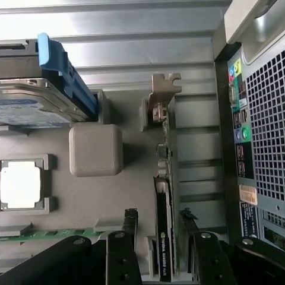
(1) camera to the gpu @ (164,160) distance pls
No need to be exact.
Solution: 200 millimetres.
(2) camera to pixel (120,78) distance pls
No need to be exact.
Solution: 284 millimetres.
(3) depth of pixel (215,255)
No need to be exact.
Solution: 86 millimetres.
(4) How much distance separates the camera from pixel (71,21)? No need to be exact.
Solution: 289 millimetres.
(5) Compute the depth of pixel (187,80) in camera coordinates. No need to be exact.
Solution: 284 millimetres.
(6) Does the gap between the lens and pixel (273,74) exceed 100 millimetres? Write 1 for yes and 0 for no.
Solution: 1
(7) please estimate depth for pixel (133,106)
No need to be exact.
Solution: 275 millimetres.
(8) Depth reading at pixel (230,166)? No need to be exact.
Solution: 258 millimetres.
